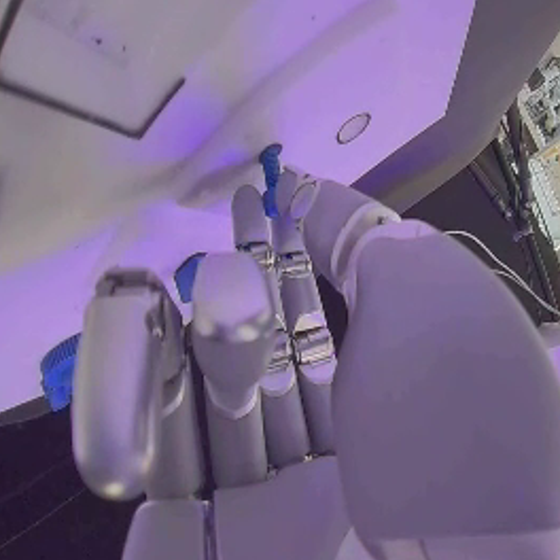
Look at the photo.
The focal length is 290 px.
depth at the small blue peg at pixel column 270, row 170: 127 mm
nearest to cam (the surface at column 457, row 66|the surface at column 321, row 28): the surface at column 321, row 28
